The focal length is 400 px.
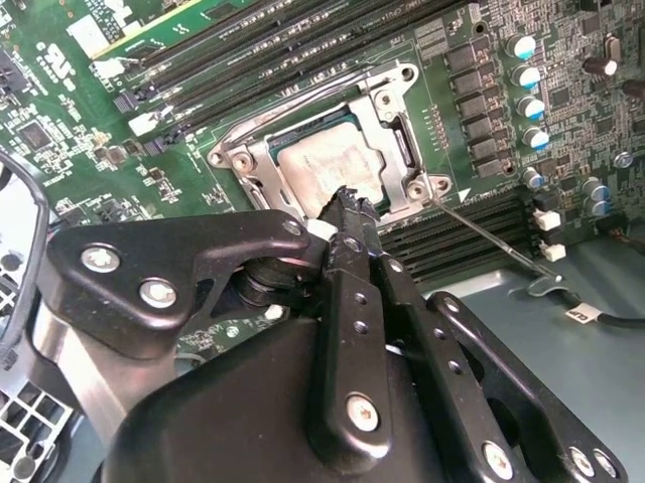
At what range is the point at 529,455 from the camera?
85 millimetres

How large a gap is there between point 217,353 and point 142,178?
12.6 centimetres

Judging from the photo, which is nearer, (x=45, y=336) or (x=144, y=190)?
(x=45, y=336)

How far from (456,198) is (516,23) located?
3.10 inches

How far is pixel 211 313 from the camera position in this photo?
97mm

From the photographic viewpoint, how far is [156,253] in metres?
0.078

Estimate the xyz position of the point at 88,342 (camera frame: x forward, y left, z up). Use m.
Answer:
(0.065, 0.038, -0.017)

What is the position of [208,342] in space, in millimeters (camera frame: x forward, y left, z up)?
(258, 73, -67)

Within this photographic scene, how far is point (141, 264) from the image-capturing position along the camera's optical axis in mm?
73

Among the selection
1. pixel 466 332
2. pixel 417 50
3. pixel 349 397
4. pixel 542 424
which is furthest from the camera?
pixel 417 50

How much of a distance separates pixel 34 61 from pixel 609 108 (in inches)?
9.85

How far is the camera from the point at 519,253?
21.0 cm

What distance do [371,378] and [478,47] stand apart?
14.9cm

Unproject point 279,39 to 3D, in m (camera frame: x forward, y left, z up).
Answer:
(0.161, 0.017, 0.081)

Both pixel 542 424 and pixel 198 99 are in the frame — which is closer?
pixel 542 424

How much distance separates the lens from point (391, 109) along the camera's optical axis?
171 millimetres

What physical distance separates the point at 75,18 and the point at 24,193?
105 mm

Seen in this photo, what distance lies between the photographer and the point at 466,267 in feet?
0.727

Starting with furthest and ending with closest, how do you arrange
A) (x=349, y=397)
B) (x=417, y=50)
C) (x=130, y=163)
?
(x=130, y=163), (x=417, y=50), (x=349, y=397)

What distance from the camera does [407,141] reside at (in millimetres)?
183

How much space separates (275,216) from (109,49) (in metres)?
0.086

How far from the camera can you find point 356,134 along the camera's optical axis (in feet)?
0.574

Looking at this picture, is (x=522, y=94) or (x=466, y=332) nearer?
(x=466, y=332)
